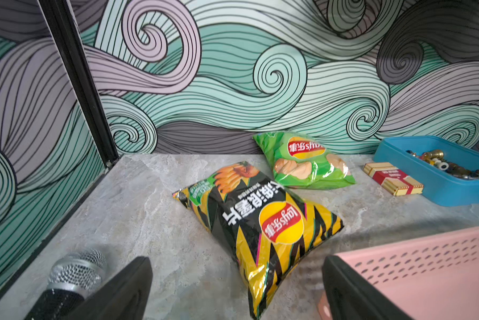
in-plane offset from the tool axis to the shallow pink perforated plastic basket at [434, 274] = right: 27 centimeters and down: 15 centimeters
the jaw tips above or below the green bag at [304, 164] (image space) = below
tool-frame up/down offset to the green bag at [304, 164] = down: 7 centimeters
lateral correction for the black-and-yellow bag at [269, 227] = right: 4 centimeters
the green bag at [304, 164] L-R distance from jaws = right: 13 centimeters
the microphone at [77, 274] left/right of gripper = left
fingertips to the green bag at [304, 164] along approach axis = 25 centimeters
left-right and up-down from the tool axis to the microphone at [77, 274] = left: 17 centimeters and down: 9 centimeters
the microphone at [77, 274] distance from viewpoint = 19 centimeters
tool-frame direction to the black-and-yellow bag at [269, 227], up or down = down
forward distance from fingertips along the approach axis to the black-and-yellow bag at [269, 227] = 10 centimeters
